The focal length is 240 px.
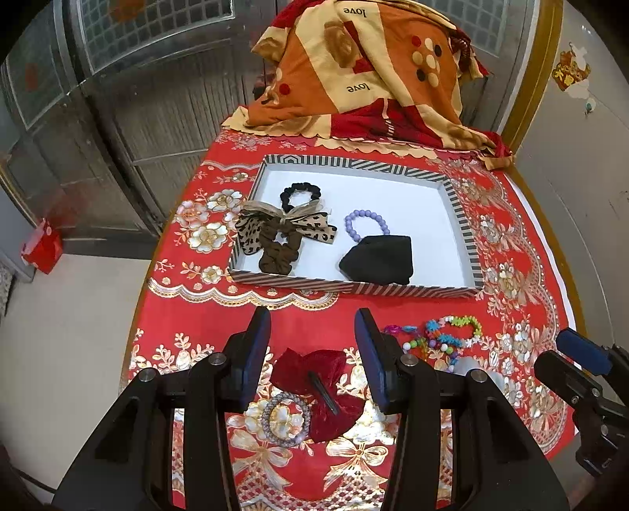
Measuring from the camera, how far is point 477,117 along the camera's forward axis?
62.9 centimetres

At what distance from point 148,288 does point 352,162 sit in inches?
14.71

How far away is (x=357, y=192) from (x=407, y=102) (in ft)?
1.03

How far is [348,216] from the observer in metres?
0.35

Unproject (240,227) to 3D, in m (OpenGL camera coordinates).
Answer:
(-0.088, 0.037, -0.290)

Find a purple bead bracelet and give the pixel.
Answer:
(367, 221)

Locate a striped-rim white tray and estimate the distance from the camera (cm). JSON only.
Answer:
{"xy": [354, 289], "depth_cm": 28.1}

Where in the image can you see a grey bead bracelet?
(284, 418)

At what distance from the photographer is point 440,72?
1.448 ft

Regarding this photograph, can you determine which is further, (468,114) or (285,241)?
(468,114)

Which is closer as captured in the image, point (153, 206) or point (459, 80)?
point (459, 80)

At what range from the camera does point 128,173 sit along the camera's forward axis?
0.89 m

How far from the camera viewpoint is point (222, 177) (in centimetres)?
41.5

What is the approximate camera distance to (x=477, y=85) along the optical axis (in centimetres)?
52.0

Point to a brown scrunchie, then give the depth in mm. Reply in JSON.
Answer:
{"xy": [282, 235], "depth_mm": 337}

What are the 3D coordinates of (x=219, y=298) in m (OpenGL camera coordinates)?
(-0.117, -0.053, -0.290)

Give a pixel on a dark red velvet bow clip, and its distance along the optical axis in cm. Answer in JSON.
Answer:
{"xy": [317, 387], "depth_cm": 22.1}

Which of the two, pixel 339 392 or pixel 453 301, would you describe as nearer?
pixel 339 392

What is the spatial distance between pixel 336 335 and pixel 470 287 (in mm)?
182

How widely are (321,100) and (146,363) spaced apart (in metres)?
0.61

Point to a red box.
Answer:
(41,245)

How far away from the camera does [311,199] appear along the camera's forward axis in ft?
1.19

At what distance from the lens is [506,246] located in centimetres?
34.3
